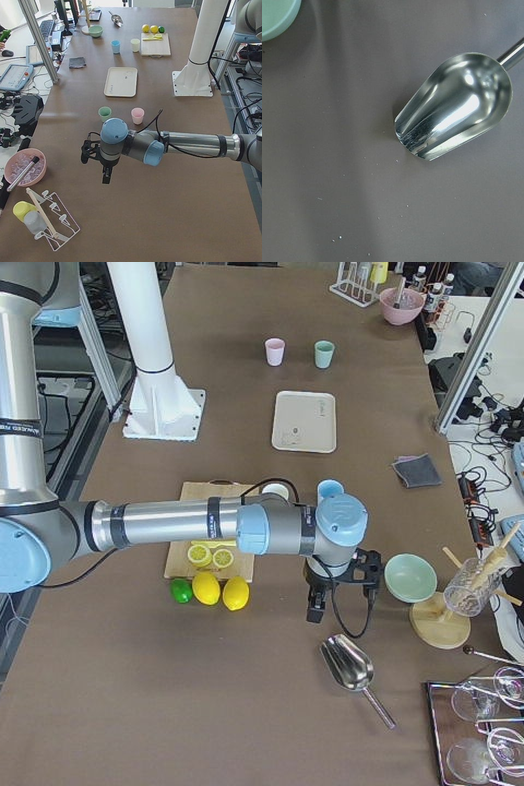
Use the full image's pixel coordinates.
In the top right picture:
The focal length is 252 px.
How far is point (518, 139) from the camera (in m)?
0.330
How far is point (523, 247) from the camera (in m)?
0.335
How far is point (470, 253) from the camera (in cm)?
33.9
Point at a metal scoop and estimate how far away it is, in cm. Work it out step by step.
Location: (455, 106)
Edges: (460, 54), (499, 121)
Size in pixels = √((499 - 460)² + (121 - 54)²) = 78 px
Actual size ≈ 9.1 cm
Distance = focal length · actual size / size in pixels = 252 · 9.1 / 78 = 29.4 cm
